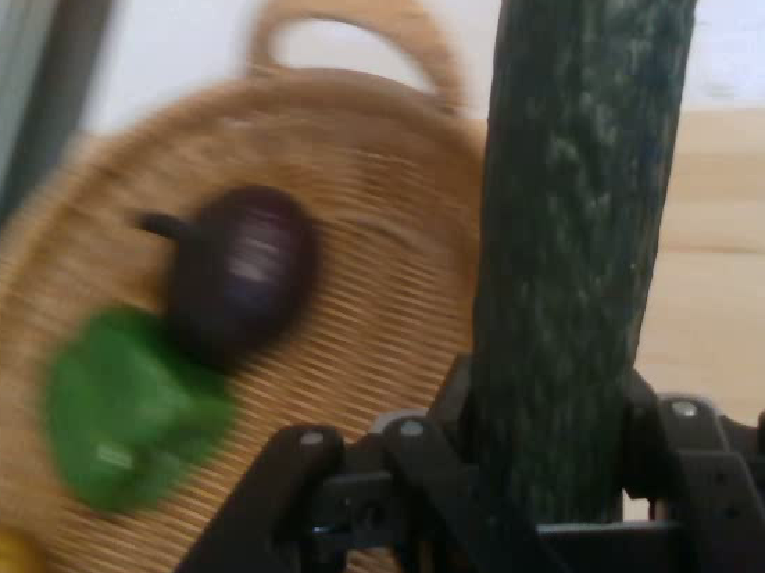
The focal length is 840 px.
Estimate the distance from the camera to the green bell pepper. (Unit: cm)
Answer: About 34.3 centimeters
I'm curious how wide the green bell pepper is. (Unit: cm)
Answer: About 7.4 centimeters
